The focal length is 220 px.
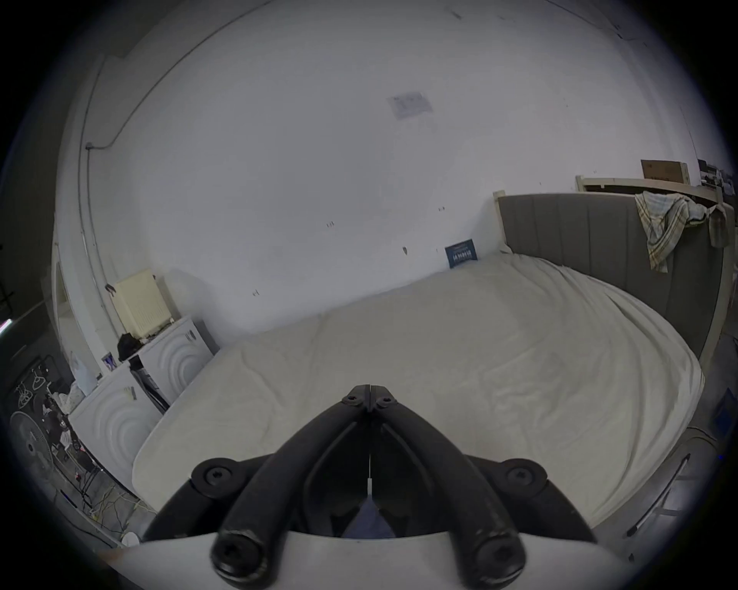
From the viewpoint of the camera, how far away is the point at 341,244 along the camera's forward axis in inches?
46.98

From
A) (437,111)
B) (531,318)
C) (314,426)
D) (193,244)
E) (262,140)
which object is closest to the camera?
(314,426)

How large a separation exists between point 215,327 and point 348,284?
114.2 centimetres

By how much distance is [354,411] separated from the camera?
0.283 feet

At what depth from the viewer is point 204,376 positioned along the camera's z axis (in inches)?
37.97

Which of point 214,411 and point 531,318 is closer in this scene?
point 531,318

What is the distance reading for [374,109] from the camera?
91.6 cm

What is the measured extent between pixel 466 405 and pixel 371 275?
0.941m

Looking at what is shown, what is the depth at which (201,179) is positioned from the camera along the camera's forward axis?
1.042 meters

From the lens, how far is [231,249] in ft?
3.986

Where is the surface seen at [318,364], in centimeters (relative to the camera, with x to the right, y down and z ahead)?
(-18.3, 24.8, 74.8)

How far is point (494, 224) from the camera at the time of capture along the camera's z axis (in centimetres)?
111.2

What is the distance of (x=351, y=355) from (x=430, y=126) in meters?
1.229

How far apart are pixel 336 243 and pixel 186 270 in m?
1.211

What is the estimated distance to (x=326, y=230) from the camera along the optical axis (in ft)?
3.833

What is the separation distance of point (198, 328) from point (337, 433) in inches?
78.09

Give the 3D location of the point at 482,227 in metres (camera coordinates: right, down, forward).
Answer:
(0.664, -0.396, 1.124)

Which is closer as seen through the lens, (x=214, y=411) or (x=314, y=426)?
(x=314, y=426)

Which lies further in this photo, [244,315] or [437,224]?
[244,315]

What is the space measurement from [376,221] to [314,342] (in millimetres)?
706

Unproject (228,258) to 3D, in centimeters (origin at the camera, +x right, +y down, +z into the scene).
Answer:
(-92.9, -24.5, 123.8)

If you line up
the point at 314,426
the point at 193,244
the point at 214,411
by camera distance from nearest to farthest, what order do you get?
the point at 314,426, the point at 214,411, the point at 193,244

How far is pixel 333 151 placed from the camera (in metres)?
1.013
